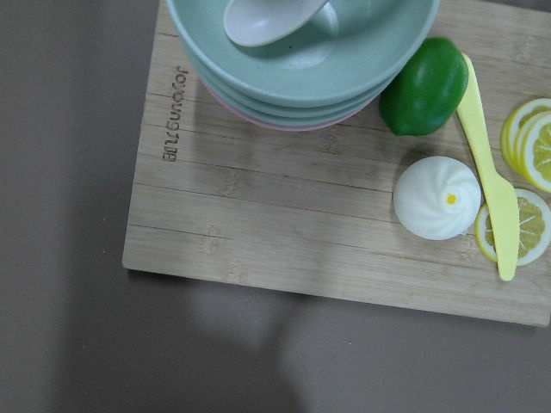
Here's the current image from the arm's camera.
Operator: What's the depth to point 133,334, in inches?
Robot: approximately 12.3 inches
Operator: Point 232,96 — depth, in inches?
Robot: approximately 8.2 inches
Operator: Please report the distance between the lens and point 538,132. (in inches)
Robot: approximately 11.5 inches
Operator: Tell me the distance from the camera to point 447,22. (in inches)
Robot: approximately 12.0 inches
Operator: Estimate the camera's range to point 405,228. (in inches)
Robot: approximately 12.0 inches
Operator: Work out how far point 102,206 is from the camera's viewpoint. (in inches)
Robot: approximately 12.2 inches
Operator: I want to know how far point 171,285 is from the camera. (in inches)
Robot: approximately 12.3 inches
